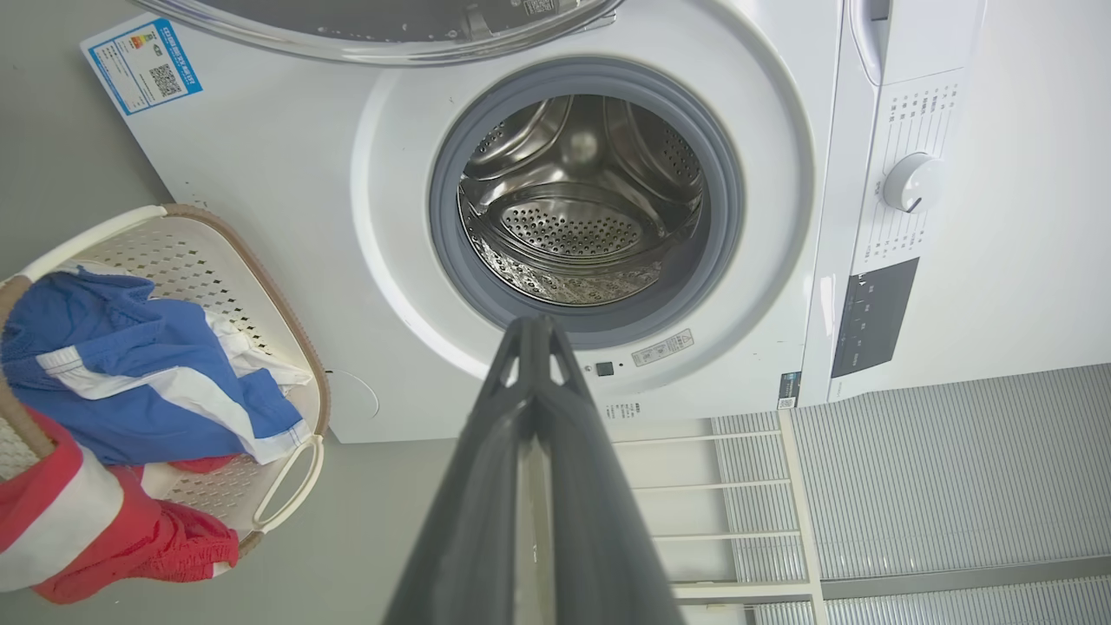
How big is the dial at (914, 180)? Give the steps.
Physical size ≈ 5.7 cm
Endpoints: (905, 211), (924, 153)
Apparent size = √((924 - 905)² + (211 - 153)²) = 61 px
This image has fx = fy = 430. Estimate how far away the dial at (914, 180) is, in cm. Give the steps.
Distance from the camera = focal length · physical size / apparent size = 430 · 5.7 / 61 = 40.2 cm
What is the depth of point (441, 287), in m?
0.531
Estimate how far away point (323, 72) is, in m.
0.391
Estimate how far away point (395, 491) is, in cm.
87.4
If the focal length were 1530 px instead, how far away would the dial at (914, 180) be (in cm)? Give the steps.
Distance from the camera = focal length · physical size / apparent size = 1530 · 5.7 / 61 = 143.0 cm
